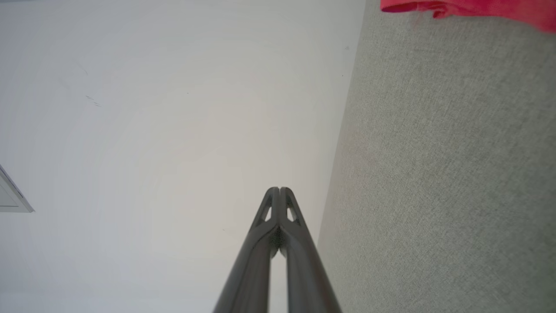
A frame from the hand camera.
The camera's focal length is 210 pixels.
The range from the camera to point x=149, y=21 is 512mm.
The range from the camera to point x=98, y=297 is 806mm.
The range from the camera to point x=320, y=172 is 717mm.
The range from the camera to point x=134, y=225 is 738mm.
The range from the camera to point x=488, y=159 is 118mm.
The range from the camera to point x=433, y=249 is 159mm.
